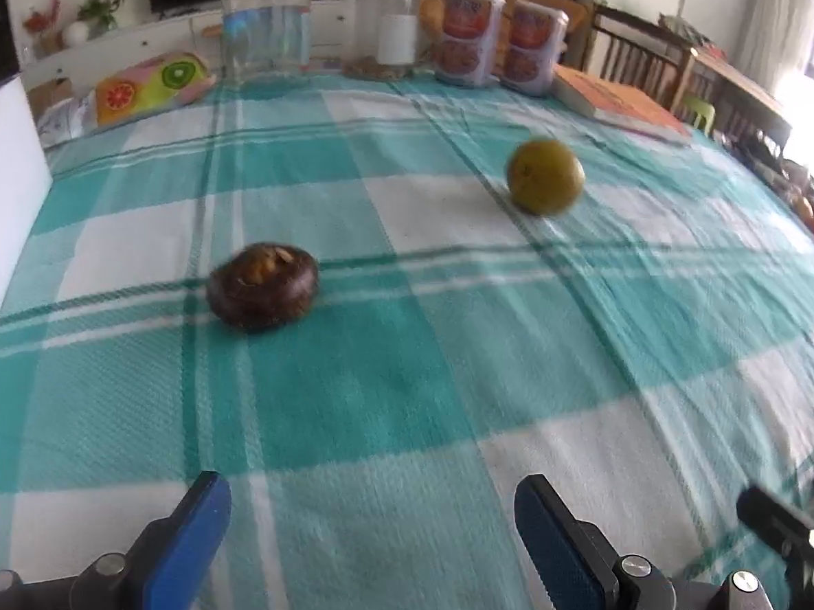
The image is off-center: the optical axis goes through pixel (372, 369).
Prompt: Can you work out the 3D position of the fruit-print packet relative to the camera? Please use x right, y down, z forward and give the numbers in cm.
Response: [-20.7, -26.8, 29.7]

